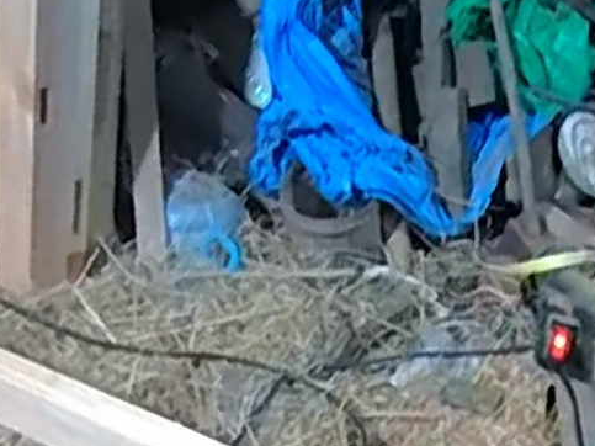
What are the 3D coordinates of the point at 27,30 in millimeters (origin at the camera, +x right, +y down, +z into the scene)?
(-338, -243, 1255)

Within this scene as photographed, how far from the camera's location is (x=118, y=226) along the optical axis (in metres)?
1.47

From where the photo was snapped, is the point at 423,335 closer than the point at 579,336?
No

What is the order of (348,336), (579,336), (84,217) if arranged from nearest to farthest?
(579,336) < (348,336) < (84,217)

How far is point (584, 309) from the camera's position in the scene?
503 millimetres

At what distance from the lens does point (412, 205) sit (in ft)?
4.56

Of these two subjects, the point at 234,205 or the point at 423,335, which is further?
the point at 234,205

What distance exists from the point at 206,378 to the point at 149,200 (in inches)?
14.98

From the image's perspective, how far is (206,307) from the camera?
4.213 ft

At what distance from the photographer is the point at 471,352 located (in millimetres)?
1254

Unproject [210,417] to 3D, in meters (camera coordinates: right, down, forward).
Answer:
(-0.104, 0.233, 1.164)

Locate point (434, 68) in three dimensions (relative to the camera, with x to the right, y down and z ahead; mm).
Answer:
(205, -233, 1428)

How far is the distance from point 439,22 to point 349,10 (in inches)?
6.09

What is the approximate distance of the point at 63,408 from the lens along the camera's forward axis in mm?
898

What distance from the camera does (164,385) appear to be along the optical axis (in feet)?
3.81

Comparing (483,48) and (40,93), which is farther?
(483,48)

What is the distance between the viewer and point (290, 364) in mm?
1213

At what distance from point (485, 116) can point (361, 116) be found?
0.629 ft

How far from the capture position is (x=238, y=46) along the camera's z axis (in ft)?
5.37

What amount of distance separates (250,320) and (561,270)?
0.78 meters

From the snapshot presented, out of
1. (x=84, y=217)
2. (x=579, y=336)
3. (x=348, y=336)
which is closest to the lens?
(x=579, y=336)

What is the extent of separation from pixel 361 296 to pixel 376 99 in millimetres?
374

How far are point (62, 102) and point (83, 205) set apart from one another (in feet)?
0.53
